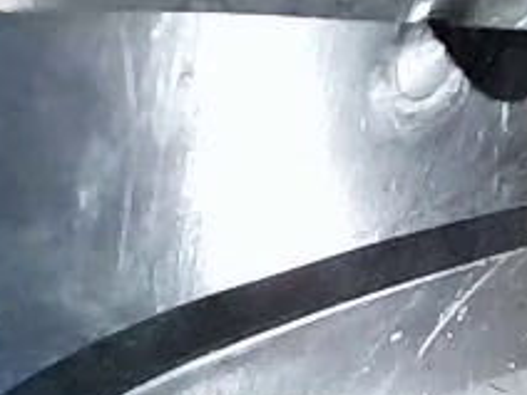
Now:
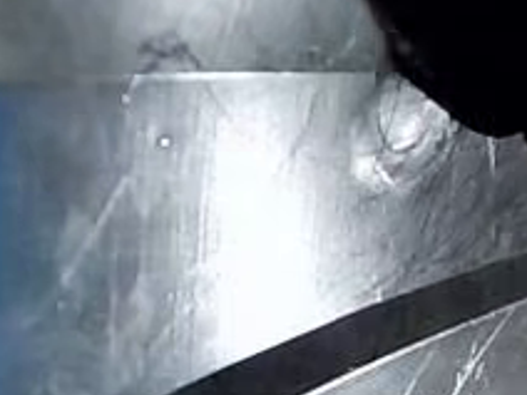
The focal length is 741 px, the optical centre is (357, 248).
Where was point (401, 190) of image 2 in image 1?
moved
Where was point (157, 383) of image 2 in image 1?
moved
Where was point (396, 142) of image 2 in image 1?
moved
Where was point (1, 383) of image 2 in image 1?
moved
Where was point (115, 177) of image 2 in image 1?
moved
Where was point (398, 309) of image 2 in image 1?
moved
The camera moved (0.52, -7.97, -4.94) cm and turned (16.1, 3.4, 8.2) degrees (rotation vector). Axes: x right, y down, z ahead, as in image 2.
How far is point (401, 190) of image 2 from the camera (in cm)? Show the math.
Same point in image 1: it moved, so can't triangulate
Estimated depth ≈ 11.5 cm
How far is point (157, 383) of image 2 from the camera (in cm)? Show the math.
Same point in image 1: it moved, so can't triangulate
Estimated depth ≈ 9.2 cm
